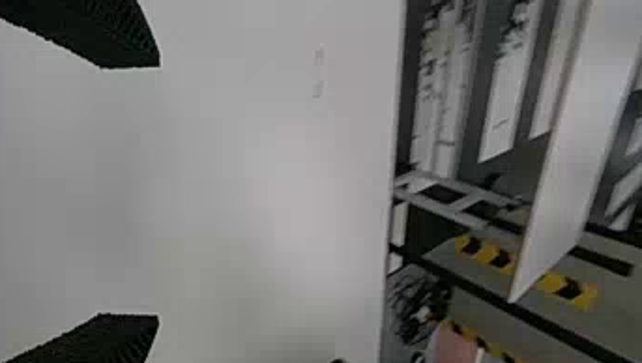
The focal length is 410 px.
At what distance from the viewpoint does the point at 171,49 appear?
32.6 cm

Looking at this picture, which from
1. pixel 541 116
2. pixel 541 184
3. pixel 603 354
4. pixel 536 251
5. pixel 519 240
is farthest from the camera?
pixel 541 116

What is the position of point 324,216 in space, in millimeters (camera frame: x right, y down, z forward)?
(4, 44, 515)

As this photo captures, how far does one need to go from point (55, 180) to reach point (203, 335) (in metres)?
0.231

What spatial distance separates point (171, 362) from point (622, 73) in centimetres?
146.3

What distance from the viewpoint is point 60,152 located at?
0.962 feet

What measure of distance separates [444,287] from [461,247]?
28.7 centimetres

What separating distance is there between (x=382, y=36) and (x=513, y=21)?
2.121m

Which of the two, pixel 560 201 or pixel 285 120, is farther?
pixel 560 201

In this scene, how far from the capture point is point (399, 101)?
176.9 cm

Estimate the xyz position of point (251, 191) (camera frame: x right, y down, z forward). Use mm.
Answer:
(-73, 11, 425)

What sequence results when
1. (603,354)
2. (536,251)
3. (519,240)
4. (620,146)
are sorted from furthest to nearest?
(620,146)
(519,240)
(603,354)
(536,251)

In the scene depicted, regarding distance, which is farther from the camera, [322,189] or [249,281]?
[322,189]

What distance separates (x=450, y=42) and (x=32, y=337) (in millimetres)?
1866

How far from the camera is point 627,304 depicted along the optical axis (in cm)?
218.5

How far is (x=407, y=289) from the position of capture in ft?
7.772

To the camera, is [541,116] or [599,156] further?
[541,116]

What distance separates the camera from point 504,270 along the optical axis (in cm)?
241.9

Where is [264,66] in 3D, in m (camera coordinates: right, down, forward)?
(-0.054, -0.110, 0.390)

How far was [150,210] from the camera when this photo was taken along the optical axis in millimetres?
354

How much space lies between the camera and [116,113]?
0.312 meters

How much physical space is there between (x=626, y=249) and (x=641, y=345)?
23.43 inches

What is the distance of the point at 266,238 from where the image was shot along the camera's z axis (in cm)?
45.8
